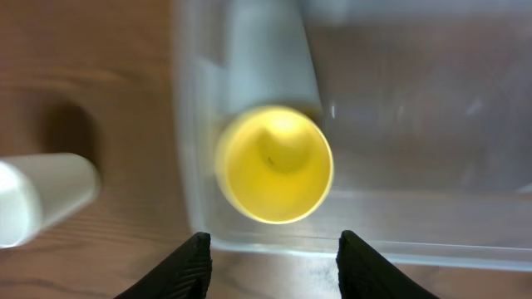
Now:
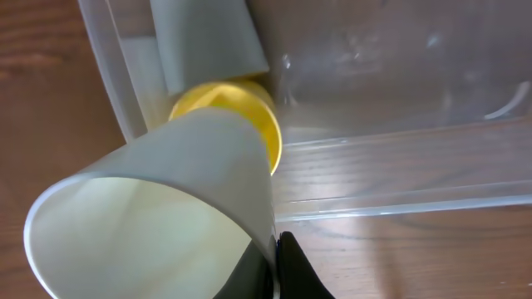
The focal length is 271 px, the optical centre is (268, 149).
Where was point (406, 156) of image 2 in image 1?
[437, 215]
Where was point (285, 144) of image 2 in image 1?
hidden
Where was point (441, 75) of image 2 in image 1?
[474, 141]
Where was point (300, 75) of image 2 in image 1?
[343, 123]
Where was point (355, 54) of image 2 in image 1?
[396, 111]
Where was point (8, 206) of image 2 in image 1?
hidden
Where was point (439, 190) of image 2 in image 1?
[468, 258]
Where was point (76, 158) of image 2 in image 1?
[113, 168]
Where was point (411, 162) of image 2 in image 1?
[441, 222]
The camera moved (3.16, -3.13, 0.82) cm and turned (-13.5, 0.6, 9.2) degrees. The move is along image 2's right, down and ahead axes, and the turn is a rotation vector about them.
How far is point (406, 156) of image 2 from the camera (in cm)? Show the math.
In image 1: (437, 215)
Lens distortion: small
Without the rotation = (437, 215) rotated by (13.5, -0.6, -9.2) degrees = (433, 123)
Parallax in y = 123 − 156 = -33 px
Pixels from centre = 123 − 149 = -26 px
Depth = (focal length × move down − pixels from centre × move ahead) ÷ parallax = (271 × (-3.13) − (-26) × 0.82) ÷ (-33) = (-848.23 − (-21.32)) ÷ (-33) = -826.91 ÷ (-33) = 25.1 cm
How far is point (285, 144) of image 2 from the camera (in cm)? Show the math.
In image 1: hidden, so can't triangulate
Depth ≈ 26.2 cm
